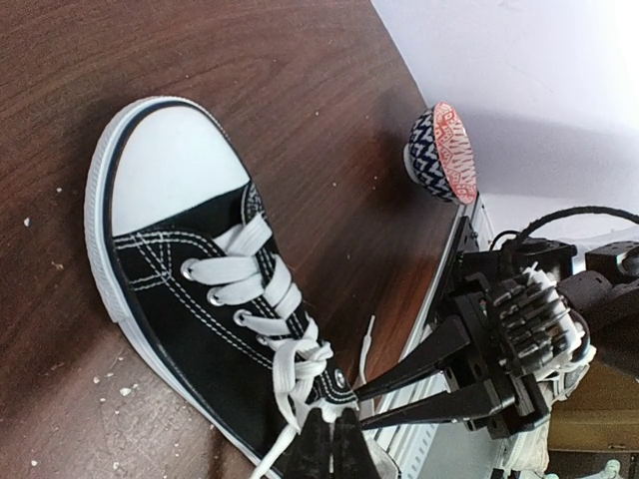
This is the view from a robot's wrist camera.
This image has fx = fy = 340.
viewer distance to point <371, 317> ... 28.0 centimetres.
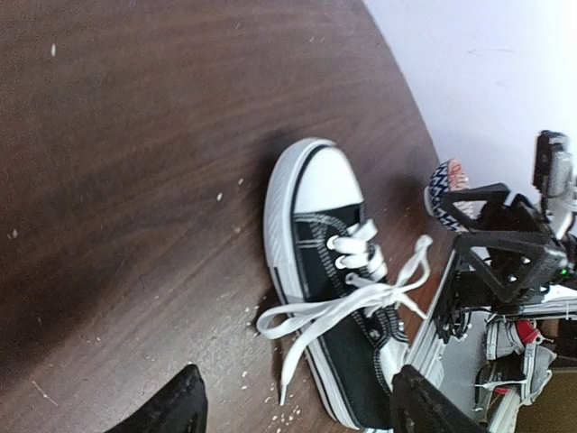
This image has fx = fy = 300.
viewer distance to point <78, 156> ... 13.7 centimetres.
